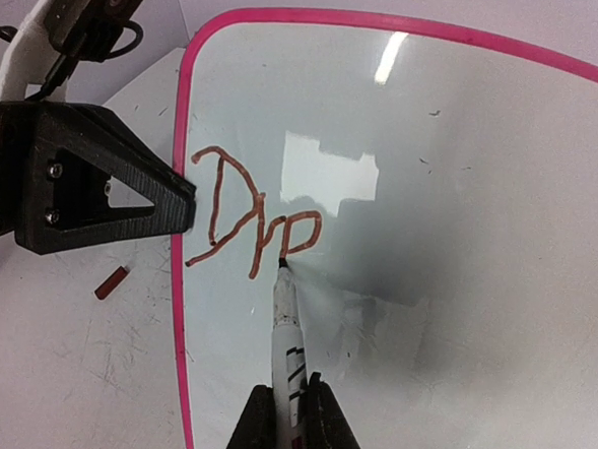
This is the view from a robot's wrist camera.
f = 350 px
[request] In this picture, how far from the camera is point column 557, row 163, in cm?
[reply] 10.0 cm.
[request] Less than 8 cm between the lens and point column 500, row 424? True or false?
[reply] false
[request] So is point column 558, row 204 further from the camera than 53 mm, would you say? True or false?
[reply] true
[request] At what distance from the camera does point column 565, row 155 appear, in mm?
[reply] Estimated at 99 mm.
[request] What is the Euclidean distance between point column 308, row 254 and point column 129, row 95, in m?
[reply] About 0.550 m.
